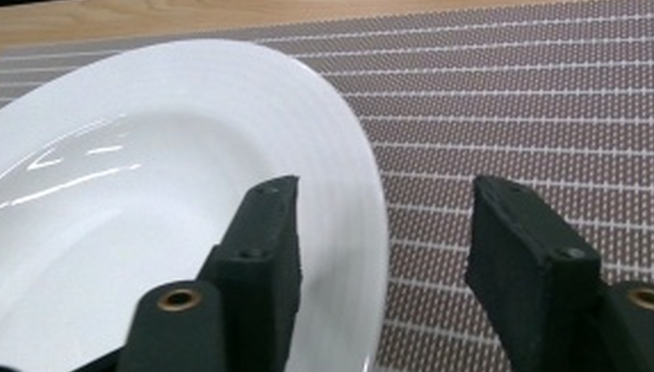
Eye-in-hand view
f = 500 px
Question: Give me the range from the camera to pixel (468, 1).
Answer: 213 mm.

Question: which is deeper the placemat at (602, 85) or the plate at (92, 197)
Answer: The plate.

Question: Is pixel (338, 245) or pixel (411, 188) the nearer one?
Answer: Pixel (338, 245).

Question: What's the distance to pixel (561, 3) from the camera position?
Answer: 192 mm.

Question: Am I right that pixel (411, 208) is closer to the camera than pixel (308, 188), or not?
Answer: No.

